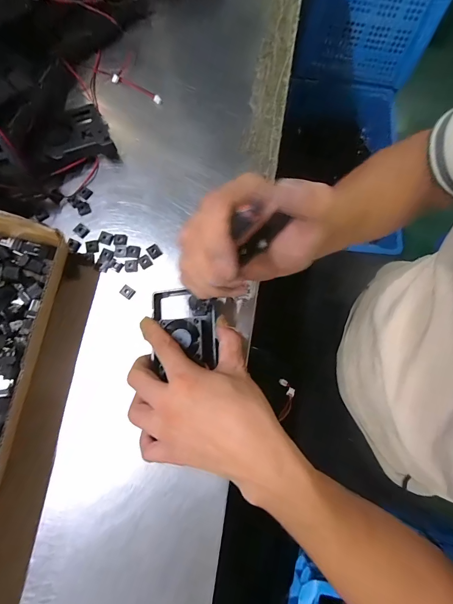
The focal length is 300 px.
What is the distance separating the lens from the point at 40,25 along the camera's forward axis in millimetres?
357

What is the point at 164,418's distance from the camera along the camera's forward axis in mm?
239

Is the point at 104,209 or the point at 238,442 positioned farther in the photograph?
the point at 104,209

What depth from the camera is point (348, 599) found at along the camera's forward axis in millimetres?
241

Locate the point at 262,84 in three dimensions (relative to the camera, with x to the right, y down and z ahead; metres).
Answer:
(0.045, -0.275, 0.379)

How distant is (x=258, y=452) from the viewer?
0.216 m

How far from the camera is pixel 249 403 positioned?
22.6cm

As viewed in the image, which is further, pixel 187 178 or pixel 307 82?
pixel 307 82

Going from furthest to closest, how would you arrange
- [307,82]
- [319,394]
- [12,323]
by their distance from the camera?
[307,82], [319,394], [12,323]

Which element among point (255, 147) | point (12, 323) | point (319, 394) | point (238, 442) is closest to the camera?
point (238, 442)

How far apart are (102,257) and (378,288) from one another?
35.3 centimetres

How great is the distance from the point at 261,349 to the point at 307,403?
0.111 metres

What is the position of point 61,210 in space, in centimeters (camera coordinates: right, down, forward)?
(-19.0, -10.5, 34.1)

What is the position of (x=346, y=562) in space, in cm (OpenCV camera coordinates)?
(8.9, 19.3, 23.3)

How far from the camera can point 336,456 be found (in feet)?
1.492

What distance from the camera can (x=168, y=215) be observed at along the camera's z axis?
343 millimetres

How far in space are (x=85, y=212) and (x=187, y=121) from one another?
0.172 metres

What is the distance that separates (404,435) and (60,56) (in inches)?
24.06

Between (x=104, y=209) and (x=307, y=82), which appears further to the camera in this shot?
(x=307, y=82)

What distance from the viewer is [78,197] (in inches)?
13.63

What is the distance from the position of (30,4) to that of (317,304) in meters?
0.542

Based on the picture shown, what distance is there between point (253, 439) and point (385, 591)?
6.21 inches

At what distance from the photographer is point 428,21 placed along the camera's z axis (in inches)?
32.53
